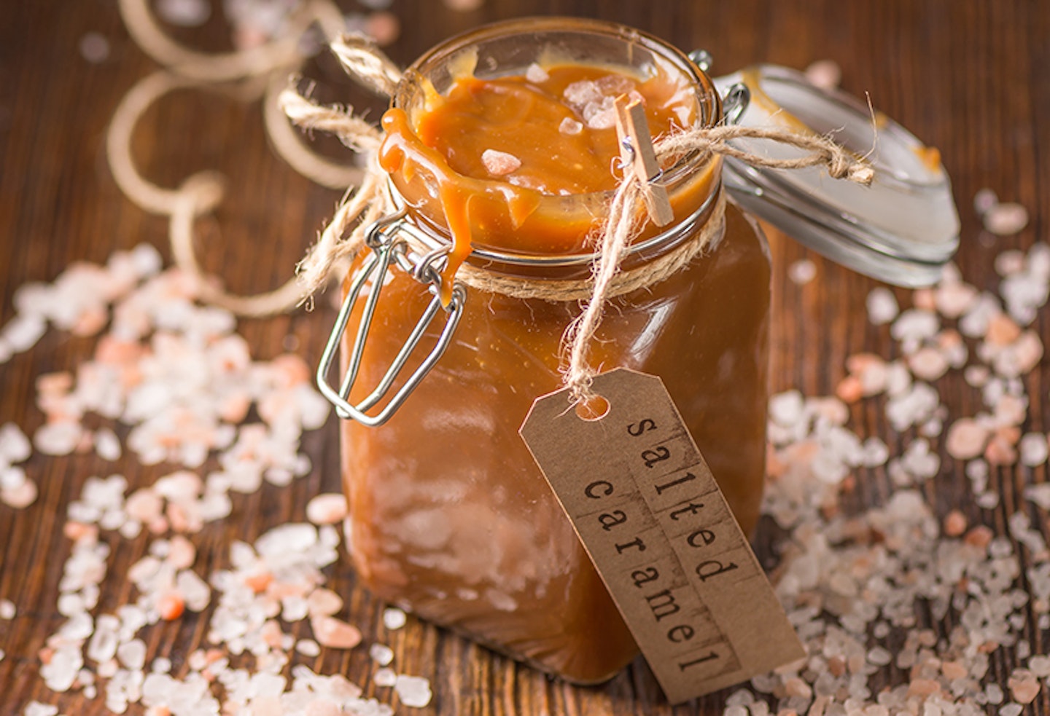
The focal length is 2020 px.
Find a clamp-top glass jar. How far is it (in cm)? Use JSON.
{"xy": [507, 349], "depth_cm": 34.8}
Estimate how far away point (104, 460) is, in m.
0.44
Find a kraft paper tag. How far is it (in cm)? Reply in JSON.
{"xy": [663, 534], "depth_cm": 36.0}
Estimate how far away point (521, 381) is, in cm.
34.8
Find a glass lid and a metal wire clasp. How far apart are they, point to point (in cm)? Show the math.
Glass lid: at (830, 205), depth ≈ 37.3 cm
Metal wire clasp: at (376, 278), depth ≈ 34.6 cm
Offset across the image ≈ 8.3 cm
Depth offset = 37.3 - 34.6 = 2.7 cm
Total distance = sqrt(offset across the image^2 + depth offset^2) = sqrt(8.3^2 + 2.7^2) = 8.7 cm
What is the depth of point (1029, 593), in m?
0.40
